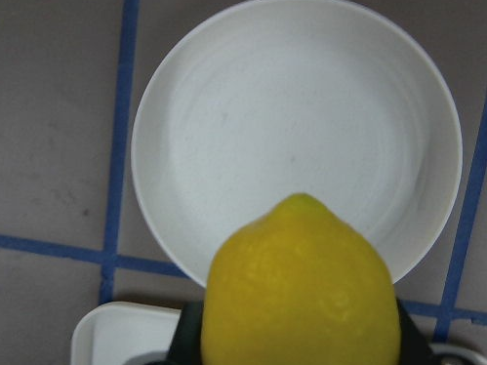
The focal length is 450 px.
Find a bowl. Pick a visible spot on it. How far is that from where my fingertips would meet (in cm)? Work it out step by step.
Where the fingertips would meet: pixel (289, 323), depth ≈ 16.0 cm
Bowl: pixel (294, 93), depth ≈ 28.8 cm
Forward = object depth - fingertip depth = 28.8 - 16.0 = 12.8 cm
Right of the fingertips ≈ 1.3 cm
Down from the fingertips ≈ -10.1 cm
Straight-line distance = √(forward² + right² + down²) = √(12.8² + 1.3² + (-10.1)²) = 16.4 cm
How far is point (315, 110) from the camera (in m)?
0.29
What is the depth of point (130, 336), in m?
0.33
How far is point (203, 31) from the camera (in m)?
0.26
